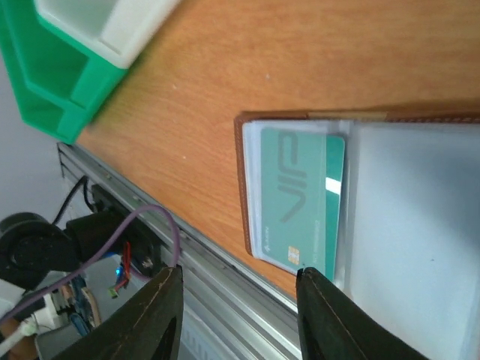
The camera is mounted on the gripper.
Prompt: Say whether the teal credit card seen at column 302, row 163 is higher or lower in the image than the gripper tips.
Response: higher

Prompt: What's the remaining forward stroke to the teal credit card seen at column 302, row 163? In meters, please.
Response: 0.077 m

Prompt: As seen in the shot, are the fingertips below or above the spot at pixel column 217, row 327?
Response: above

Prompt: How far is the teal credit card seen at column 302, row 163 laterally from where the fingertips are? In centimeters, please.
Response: 3.4 cm right

